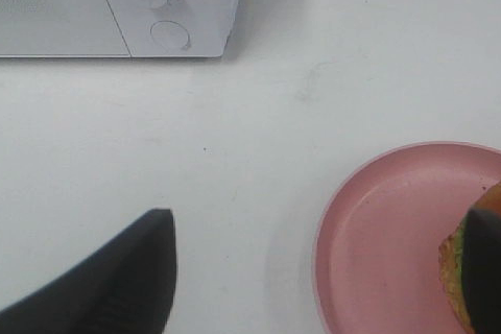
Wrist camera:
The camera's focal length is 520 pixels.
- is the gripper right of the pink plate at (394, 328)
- no
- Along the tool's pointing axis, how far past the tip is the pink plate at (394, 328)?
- 17.5 cm
